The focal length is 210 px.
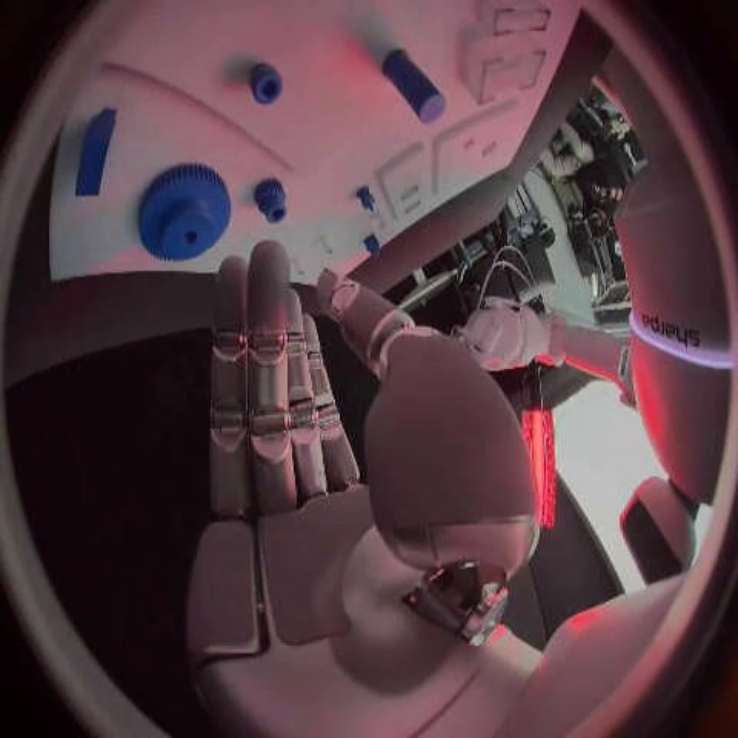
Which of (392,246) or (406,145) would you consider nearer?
(406,145)

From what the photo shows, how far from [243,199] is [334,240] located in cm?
14.1

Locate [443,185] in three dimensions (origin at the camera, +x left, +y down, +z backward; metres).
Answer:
(-0.109, -0.200, -0.229)

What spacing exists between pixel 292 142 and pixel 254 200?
47 mm

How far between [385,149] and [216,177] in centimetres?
13.6

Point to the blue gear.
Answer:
(183,211)

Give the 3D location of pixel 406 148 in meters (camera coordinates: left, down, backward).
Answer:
(-0.040, -0.165, -0.150)

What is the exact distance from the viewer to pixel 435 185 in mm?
221

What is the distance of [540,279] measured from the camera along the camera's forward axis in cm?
107.8

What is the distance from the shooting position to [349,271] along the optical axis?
366mm

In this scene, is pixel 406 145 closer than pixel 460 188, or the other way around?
pixel 406 145

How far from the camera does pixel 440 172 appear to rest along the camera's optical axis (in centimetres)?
19.7

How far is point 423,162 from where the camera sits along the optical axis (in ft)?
0.56

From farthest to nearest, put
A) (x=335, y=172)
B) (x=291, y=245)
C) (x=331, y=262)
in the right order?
(x=331, y=262) > (x=291, y=245) > (x=335, y=172)

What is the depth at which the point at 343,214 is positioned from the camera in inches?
8.04

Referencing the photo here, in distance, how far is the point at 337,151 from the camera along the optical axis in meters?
0.12

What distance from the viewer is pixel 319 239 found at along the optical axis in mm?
222

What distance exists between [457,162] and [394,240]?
0.559ft
